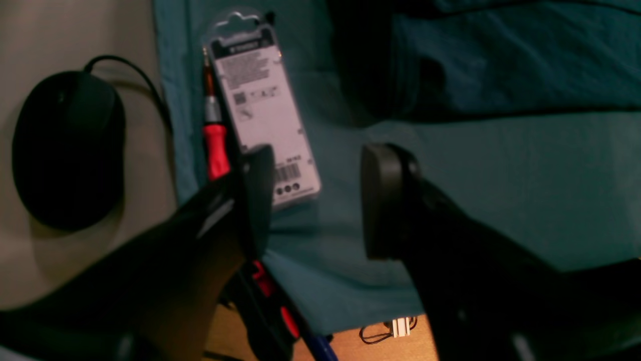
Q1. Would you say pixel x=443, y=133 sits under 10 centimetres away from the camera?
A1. no

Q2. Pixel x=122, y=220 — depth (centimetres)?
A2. 20.6 centimetres

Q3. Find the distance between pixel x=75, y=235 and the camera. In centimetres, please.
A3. 20.4 centimetres

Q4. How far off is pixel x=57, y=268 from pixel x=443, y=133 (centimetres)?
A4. 32.3 centimetres

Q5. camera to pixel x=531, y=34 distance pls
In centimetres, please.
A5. 22.8 centimetres

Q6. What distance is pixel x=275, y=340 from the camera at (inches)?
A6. 6.9 inches

